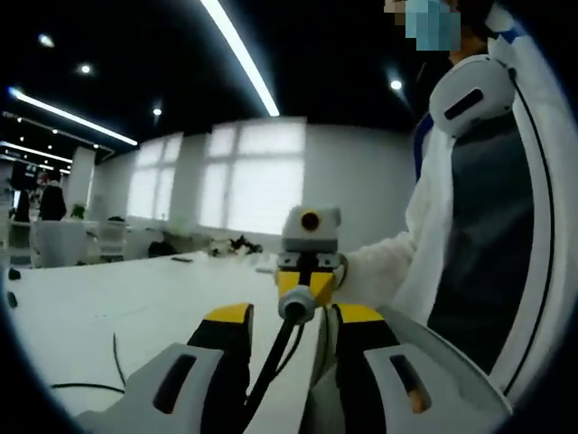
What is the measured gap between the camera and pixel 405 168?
2.31 metres

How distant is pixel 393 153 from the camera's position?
92.64 inches

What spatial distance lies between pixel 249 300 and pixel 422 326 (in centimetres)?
69.9

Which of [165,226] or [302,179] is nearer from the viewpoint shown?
[302,179]

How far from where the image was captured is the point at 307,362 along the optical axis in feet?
1.22

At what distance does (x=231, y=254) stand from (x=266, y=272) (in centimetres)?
61.2

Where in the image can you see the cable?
(272, 363)

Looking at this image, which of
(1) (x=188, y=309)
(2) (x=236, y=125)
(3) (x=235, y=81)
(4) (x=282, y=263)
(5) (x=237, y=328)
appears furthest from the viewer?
(2) (x=236, y=125)

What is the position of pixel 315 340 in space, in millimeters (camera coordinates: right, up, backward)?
(70, -355, -476)

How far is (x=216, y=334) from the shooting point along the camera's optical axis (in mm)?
70

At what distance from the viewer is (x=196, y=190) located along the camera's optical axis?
276.5 cm

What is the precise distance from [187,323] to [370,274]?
53.6 centimetres

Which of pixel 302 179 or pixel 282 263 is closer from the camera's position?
pixel 282 263

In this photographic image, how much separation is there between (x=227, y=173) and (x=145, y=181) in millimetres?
1978

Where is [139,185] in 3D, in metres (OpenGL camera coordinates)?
(-3.152, 0.683, -2.993)

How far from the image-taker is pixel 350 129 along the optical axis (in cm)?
246.2

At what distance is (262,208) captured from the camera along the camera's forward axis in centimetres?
259.8

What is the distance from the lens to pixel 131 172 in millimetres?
3065

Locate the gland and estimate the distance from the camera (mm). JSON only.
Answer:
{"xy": [295, 308], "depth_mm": 105}
